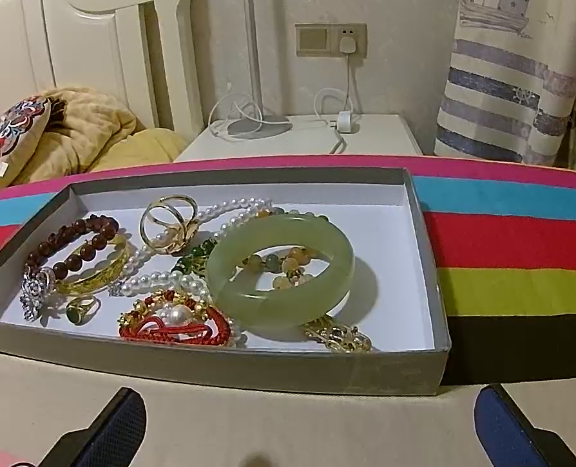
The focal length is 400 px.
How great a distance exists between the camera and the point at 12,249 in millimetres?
251

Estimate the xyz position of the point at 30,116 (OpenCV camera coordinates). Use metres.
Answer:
(-0.585, -0.284, 0.740)

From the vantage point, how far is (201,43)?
37.25 inches

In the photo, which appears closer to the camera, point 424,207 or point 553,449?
point 553,449

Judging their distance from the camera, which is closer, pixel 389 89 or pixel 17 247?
pixel 17 247

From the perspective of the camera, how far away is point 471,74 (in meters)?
0.629

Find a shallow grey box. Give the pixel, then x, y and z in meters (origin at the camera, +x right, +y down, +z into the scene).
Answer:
(206, 365), at (-0.035, 0.055, 0.160)

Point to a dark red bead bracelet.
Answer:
[74, 242]

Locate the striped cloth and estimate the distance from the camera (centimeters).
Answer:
(567, 267), 22.1 centimeters

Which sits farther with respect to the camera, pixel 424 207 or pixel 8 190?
pixel 8 190

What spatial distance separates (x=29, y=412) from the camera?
6.28 inches

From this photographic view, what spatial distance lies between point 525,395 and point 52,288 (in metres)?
0.281

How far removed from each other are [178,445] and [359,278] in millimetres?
134

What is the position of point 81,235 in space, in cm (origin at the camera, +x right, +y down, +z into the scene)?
(-17.1, -0.3, 29.8)

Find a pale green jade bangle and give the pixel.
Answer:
[280, 277]

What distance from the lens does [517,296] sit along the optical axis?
0.204 m

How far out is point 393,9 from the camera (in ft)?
2.778

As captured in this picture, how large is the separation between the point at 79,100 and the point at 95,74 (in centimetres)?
10.2

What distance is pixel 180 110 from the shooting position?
99.8 cm

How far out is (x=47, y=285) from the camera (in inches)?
8.95

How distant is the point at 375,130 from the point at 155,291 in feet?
2.452
